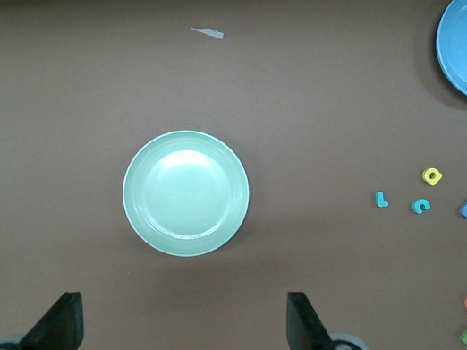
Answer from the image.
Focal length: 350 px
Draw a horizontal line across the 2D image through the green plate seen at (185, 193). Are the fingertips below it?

Yes.

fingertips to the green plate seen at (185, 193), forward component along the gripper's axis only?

Something like 40.0 cm.

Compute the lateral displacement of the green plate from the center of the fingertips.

Estimate: 2.6 cm to the left.

